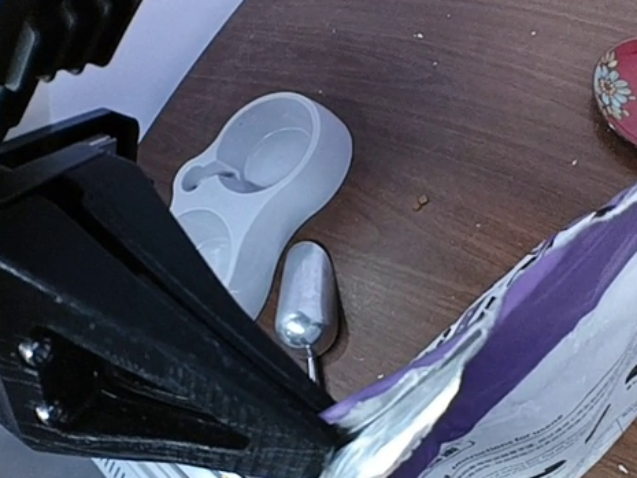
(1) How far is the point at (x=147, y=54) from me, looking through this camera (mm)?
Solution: 665 millimeters
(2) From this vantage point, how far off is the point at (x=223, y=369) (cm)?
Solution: 8.1 centimeters
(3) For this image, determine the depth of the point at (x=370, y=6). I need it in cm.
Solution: 58.6 centimeters
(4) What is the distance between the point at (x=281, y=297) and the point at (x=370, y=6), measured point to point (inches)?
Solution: 16.5 inches
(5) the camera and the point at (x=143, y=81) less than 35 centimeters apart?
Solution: no
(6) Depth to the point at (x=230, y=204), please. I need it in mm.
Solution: 475 millimeters
